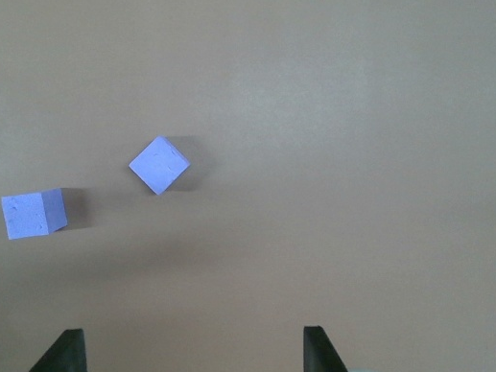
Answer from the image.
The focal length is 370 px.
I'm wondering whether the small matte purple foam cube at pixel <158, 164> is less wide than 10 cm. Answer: Yep
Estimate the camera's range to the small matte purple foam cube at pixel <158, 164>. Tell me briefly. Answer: I'd say 50.5 cm.
